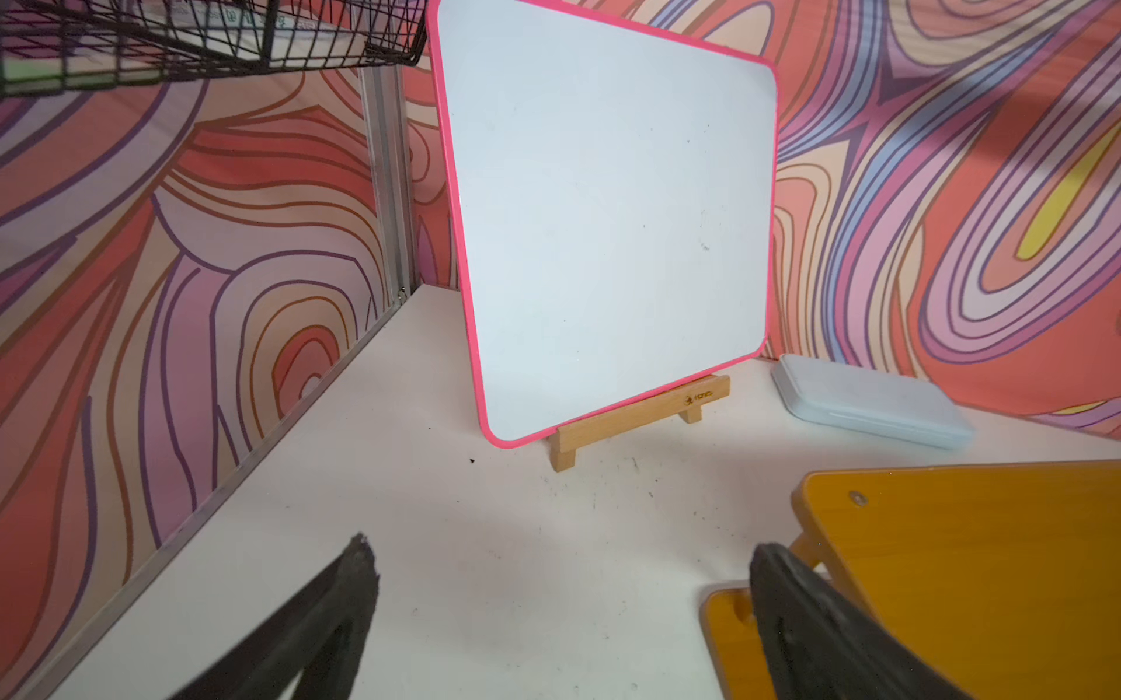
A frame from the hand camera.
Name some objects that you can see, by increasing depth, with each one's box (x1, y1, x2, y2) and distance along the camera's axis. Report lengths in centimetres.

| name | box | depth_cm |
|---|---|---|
| wooden stand | [549, 375, 730, 472] | 36.3 |
| light blue plastic case | [772, 354, 974, 449] | 44.1 |

